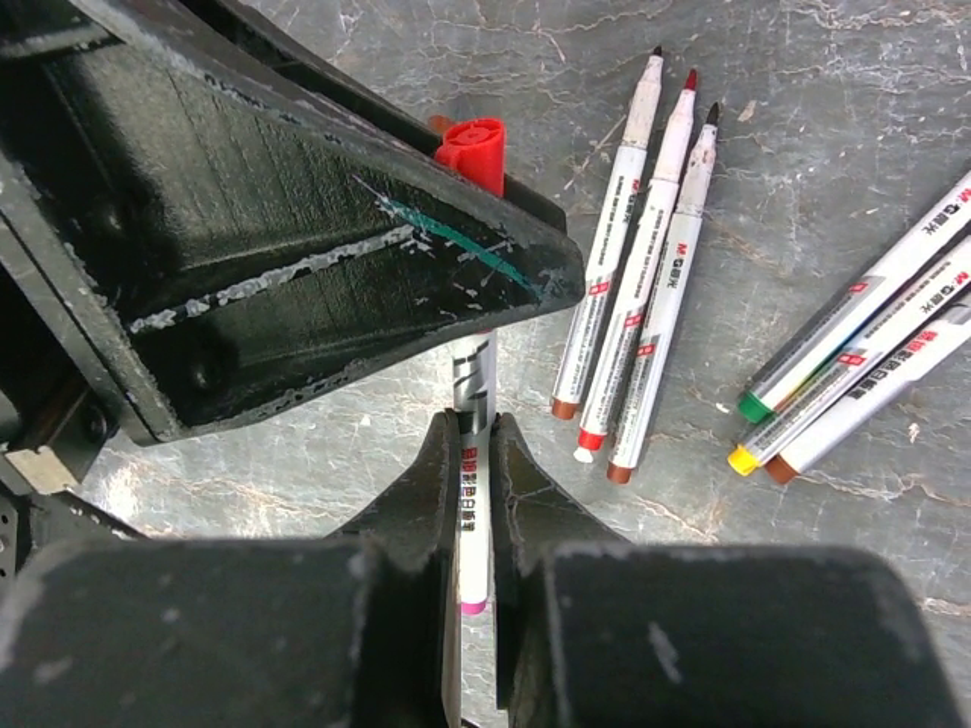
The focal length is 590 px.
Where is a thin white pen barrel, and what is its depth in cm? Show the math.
Pixel: (631, 155)
Edge pixels: (566, 402), (657, 56)
Span in pixels = √((657 - 566)² + (402 - 56)²) = 358 px
Real span ≈ 12.2 cm
Depth = focal length · real span / span in pixels = 590 · 12.2 / 358 = 20.1 cm
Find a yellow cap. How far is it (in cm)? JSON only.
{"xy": [744, 463], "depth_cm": 20.5}
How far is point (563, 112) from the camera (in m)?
0.210
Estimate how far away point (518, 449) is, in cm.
11.6
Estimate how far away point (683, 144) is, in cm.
19.4
